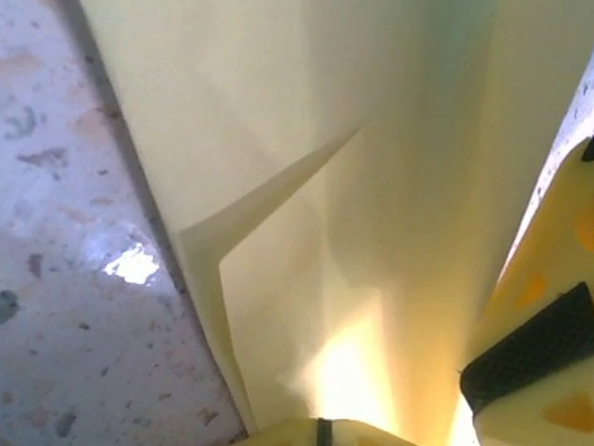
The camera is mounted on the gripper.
Is pixel (467, 293) nearer to the camera than pixel (240, 436), or the other way round? Reply in plain English.
Between pixel (240, 436) and pixel (467, 293), the one that comes first in depth is pixel (240, 436).
Checking: how far is pixel (465, 376) from my camera right now? Roughly is fine. Reply in plain English.
The depth of pixel (465, 376) is 8cm.
What distance is there between pixel (329, 373) and pixel (227, 53)? Roughly is fine. Reply in plain English.
The 3D distance between pixel (329, 373) and pixel (227, 53) comes to 5cm.
What's the depth of pixel (165, 343) in this frame? Roughly is fine. Reply in plain English.
The picture puts pixel (165, 343) at a depth of 7cm.
Let me know the depth of pixel (485, 262). Roughly is fine. Reply in plain English.
The scene depth at pixel (485, 262) is 11cm.
Is pixel (227, 53) located more distant from the camera compared to pixel (329, 373)? (yes/no)
no
